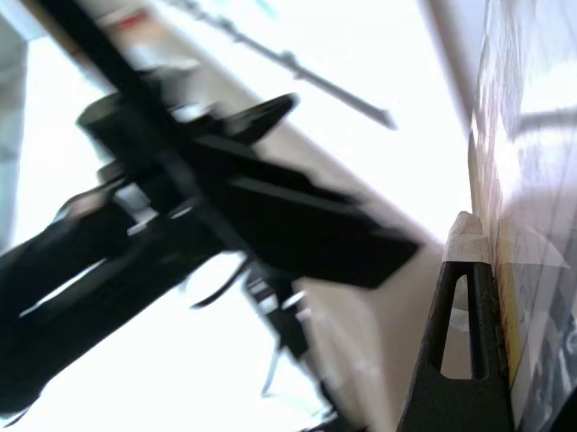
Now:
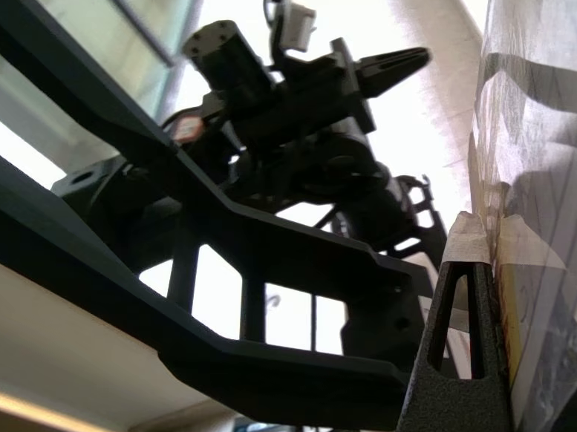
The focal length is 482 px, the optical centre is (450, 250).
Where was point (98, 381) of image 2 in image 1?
out of view
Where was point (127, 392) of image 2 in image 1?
out of view
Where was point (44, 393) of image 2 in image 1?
out of view
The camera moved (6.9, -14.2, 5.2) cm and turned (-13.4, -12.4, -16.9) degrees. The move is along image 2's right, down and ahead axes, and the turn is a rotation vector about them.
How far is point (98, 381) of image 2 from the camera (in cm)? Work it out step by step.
Same point in image 1: out of view, so can't triangulate
Estimated depth ≈ 123.3 cm
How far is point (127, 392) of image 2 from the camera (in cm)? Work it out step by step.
Same point in image 1: out of view, so can't triangulate
Estimated depth ≈ 130.7 cm
